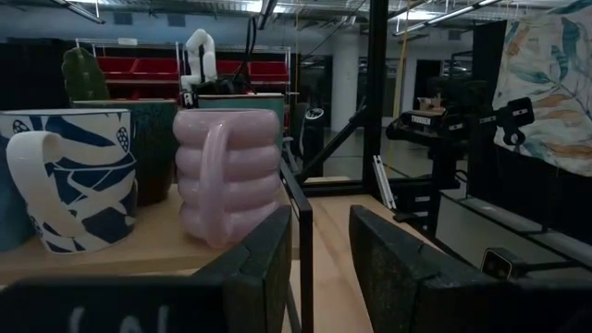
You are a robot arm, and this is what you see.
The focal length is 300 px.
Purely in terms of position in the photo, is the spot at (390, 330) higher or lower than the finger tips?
lower
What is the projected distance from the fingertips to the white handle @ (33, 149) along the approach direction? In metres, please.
0.07
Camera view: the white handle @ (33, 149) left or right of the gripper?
left
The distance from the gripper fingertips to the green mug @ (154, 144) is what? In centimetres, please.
26
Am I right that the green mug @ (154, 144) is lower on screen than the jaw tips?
no
